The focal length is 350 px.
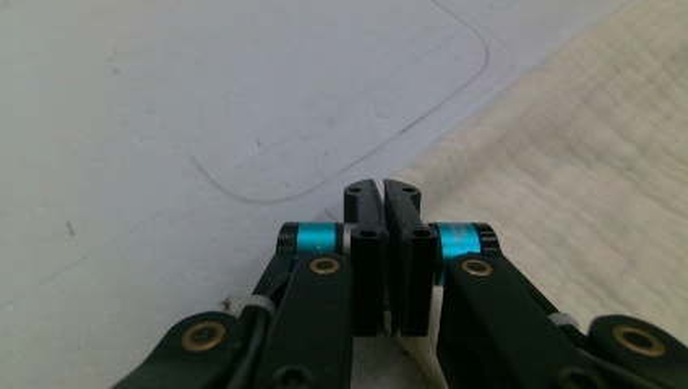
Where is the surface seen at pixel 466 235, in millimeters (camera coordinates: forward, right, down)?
(79, 28, 10)

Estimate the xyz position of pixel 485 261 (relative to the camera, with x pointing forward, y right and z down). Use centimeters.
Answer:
(7.2, 2.9, 1.4)

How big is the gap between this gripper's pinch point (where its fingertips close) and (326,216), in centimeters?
1.8

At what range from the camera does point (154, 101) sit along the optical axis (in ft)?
0.46

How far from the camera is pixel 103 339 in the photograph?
3.78 inches

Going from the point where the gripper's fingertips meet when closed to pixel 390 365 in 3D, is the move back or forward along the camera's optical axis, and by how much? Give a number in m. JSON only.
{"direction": "back", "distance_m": 0.020}

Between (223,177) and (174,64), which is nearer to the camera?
(223,177)

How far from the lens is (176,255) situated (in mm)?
109

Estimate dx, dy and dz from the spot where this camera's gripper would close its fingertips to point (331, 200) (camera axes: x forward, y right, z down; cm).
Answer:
(1.0, -1.5, -0.4)

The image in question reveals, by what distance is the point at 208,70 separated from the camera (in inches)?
5.90

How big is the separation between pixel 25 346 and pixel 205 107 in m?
0.09

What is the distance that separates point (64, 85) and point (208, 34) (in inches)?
2.45

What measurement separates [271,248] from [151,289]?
3.7 centimetres

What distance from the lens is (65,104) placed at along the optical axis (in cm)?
13.6

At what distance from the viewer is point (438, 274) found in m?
0.08

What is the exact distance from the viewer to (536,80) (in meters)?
0.15

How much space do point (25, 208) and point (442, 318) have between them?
13.3 cm

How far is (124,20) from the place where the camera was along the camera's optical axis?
6.42 inches

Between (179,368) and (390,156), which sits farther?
(390,156)

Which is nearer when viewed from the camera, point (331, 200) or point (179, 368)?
point (179, 368)

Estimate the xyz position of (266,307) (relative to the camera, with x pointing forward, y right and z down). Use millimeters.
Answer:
(66, -14, 21)

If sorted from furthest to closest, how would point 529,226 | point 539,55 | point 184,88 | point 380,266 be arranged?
1. point 539,55
2. point 184,88
3. point 529,226
4. point 380,266

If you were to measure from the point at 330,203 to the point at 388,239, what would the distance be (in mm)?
42

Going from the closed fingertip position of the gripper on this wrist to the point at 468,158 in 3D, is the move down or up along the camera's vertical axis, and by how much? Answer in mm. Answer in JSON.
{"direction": "up", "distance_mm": 19}

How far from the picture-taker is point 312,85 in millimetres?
150

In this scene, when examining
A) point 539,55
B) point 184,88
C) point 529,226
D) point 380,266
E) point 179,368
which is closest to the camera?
point 179,368

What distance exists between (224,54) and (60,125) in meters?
0.07
